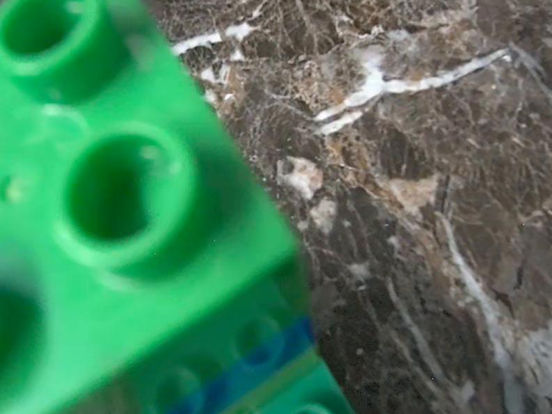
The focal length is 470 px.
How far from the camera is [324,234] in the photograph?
153 millimetres

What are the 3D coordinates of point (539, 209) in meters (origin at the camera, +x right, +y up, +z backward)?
(0.078, 0.000, -0.149)

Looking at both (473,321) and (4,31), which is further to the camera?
(473,321)

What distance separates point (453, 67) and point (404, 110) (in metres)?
0.024

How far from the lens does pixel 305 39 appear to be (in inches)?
7.16

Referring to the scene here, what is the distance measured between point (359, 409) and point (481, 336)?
0.127 ft

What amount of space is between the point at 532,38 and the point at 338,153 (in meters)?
0.079

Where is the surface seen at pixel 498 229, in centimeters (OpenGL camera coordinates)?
(6.6, -0.6, -14.8)

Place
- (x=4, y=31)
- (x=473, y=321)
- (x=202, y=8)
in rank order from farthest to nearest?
(x=202, y=8)
(x=473, y=321)
(x=4, y=31)

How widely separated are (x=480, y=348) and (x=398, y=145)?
0.062m

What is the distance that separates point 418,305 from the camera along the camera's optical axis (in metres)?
0.143

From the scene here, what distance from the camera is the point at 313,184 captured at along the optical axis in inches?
6.27

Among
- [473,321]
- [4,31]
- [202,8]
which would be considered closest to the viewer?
[4,31]

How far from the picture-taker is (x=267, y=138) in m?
0.168

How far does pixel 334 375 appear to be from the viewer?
13.8 centimetres

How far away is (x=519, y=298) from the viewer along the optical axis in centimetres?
14.1

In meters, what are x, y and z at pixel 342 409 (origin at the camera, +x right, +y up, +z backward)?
(0.010, -0.030, -0.080)

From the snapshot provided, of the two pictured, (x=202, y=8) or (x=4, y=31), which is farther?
(x=202, y=8)

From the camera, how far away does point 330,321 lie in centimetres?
14.3

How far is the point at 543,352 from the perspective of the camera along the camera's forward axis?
0.135m

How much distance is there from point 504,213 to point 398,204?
0.100ft

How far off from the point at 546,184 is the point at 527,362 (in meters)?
0.051
